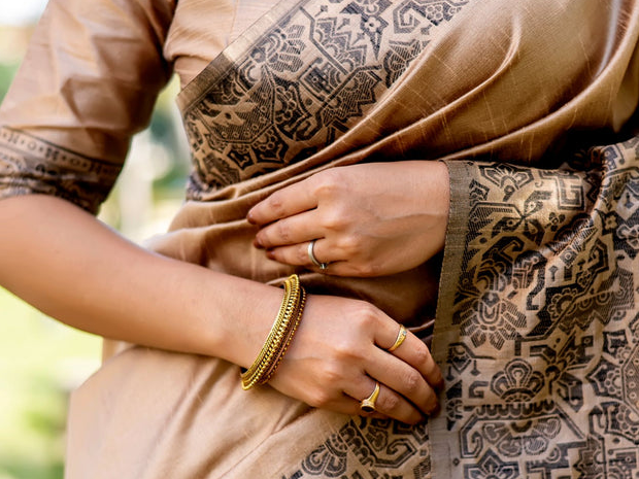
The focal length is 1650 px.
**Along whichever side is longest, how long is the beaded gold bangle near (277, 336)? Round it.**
6 cm

